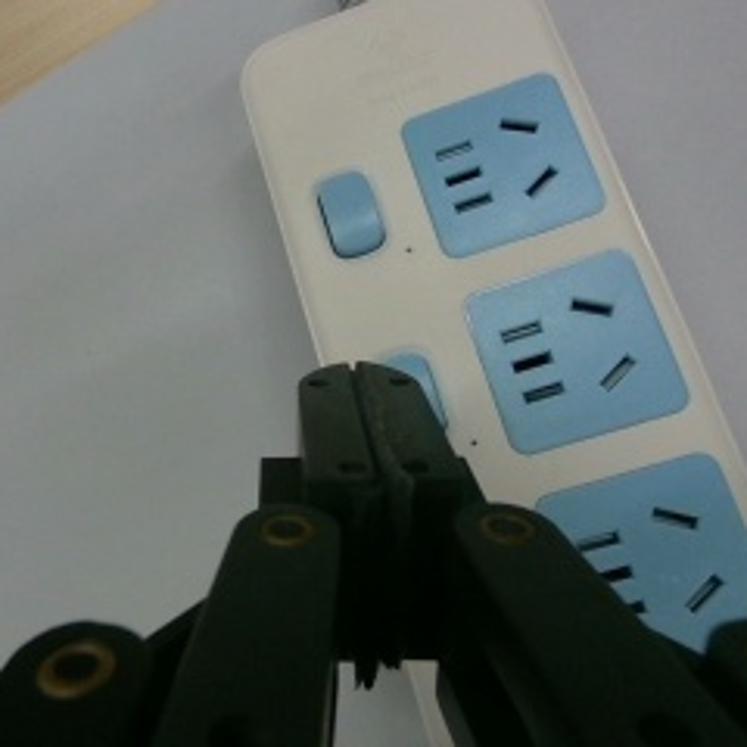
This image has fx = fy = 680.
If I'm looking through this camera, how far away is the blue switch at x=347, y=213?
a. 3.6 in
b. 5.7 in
b. 5.7 in
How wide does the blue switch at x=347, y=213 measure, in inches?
0.5 in
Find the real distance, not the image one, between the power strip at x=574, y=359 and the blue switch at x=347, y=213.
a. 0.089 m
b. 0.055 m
b. 0.055 m
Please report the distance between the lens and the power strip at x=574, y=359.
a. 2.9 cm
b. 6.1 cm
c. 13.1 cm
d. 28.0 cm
c. 13.1 cm
